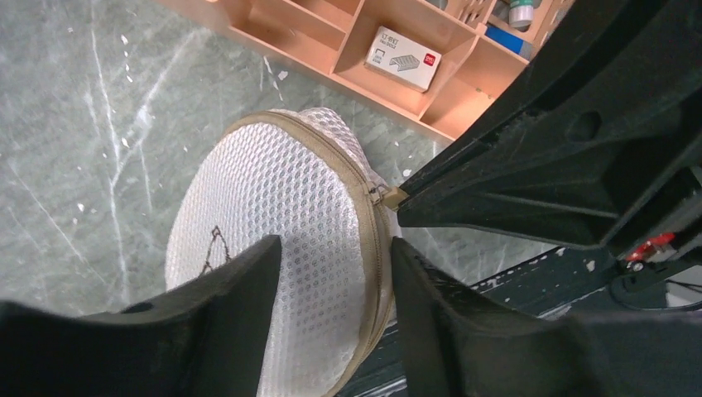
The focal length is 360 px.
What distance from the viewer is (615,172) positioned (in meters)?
0.119

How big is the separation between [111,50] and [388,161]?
0.249m

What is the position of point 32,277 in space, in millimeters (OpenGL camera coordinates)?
(-272, -66, -302)

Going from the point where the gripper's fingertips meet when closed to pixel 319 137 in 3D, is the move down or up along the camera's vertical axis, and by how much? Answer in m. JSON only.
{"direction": "up", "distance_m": 0.045}

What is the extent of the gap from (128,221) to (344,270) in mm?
251

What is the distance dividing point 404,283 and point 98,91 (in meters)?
0.307

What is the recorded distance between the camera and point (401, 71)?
281mm

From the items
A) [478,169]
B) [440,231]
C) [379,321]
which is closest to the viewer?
[478,169]

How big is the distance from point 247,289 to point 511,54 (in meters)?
0.236

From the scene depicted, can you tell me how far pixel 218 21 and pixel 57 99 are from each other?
0.151 metres

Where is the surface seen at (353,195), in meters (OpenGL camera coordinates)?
(0.002, 0.002, -0.144)

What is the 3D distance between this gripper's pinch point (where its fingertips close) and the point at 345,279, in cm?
1.6

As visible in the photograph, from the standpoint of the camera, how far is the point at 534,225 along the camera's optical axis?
144mm

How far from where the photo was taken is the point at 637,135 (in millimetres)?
94

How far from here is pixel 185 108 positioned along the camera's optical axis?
301 millimetres

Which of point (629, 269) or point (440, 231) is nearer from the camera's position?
point (440, 231)

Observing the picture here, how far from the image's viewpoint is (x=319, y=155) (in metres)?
0.152

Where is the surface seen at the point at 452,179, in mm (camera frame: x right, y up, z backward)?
(38, 8, -133)

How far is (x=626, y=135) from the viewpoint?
0.093m

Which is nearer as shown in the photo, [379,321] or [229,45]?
[379,321]

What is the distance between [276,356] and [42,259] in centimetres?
27.3

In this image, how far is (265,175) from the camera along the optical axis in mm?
166

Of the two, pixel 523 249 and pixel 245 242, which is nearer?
pixel 245 242

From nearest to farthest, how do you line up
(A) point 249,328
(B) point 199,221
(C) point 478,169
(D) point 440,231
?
1. (A) point 249,328
2. (C) point 478,169
3. (B) point 199,221
4. (D) point 440,231

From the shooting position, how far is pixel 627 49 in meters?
0.090

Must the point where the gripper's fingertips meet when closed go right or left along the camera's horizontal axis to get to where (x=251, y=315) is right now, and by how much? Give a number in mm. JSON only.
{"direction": "left", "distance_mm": 23}

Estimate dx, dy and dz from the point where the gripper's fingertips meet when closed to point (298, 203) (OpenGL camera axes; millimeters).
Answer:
(-16, 16, -5)
